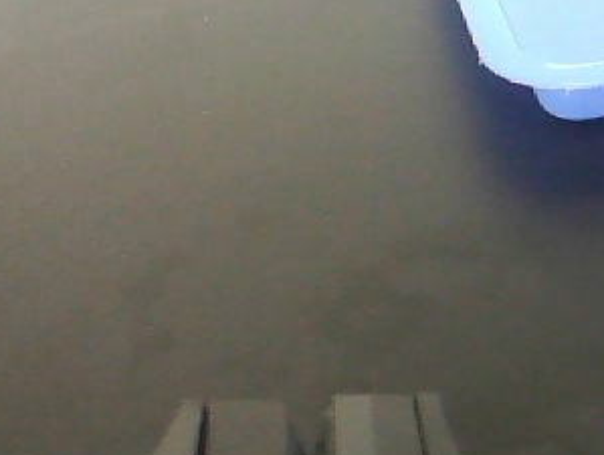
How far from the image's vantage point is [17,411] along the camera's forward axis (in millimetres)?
311

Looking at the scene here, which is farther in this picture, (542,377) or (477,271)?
(477,271)

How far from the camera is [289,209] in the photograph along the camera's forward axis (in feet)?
1.190

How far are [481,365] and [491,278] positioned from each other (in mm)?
36

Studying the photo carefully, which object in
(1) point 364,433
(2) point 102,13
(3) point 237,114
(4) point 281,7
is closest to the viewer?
(1) point 364,433

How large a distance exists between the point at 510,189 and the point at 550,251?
3.6 cm

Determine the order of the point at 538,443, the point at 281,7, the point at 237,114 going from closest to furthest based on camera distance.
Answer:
the point at 538,443 < the point at 237,114 < the point at 281,7

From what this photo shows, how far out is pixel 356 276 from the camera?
1.077 ft

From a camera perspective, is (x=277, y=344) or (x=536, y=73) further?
(x=536, y=73)

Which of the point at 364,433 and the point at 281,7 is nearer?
the point at 364,433

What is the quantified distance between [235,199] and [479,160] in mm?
92

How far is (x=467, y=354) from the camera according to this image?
0.960ft

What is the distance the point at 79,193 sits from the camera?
1.306 ft

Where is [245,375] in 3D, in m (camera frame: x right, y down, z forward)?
(-0.017, 0.045, 0.304)

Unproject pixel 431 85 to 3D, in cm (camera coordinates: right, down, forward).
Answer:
(5.3, -5.8, 40.8)

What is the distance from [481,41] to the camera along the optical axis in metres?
0.371

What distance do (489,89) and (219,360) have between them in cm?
16.5

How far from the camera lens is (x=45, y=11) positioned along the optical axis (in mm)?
545

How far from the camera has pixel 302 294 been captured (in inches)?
12.85

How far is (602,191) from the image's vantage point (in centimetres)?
33.6

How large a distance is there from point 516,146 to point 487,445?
0.441 feet

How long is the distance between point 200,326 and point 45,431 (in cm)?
5.7

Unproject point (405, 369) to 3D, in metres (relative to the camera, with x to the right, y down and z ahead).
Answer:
(0.030, 0.042, 0.293)
